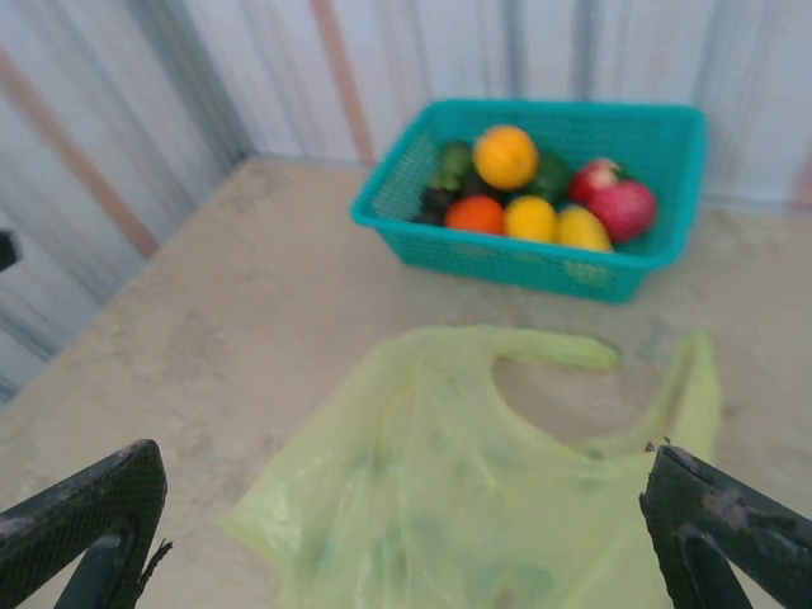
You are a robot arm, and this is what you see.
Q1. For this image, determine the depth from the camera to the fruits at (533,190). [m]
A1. 0.615 m

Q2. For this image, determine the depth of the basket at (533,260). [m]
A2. 0.530 m

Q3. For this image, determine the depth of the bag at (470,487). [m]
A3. 0.448 m

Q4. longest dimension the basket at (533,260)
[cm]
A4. 35.0 cm

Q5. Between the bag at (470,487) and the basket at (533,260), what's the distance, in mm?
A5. 239 mm

